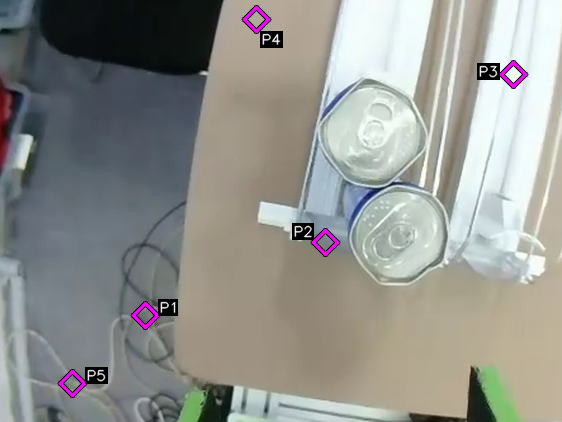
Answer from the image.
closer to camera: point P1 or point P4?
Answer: Point P4.
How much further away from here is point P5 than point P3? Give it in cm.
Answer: 111.4 cm.
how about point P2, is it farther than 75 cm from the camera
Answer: No.
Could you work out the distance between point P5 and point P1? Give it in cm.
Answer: 42.2 cm.
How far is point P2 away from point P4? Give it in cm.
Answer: 18.6 cm.
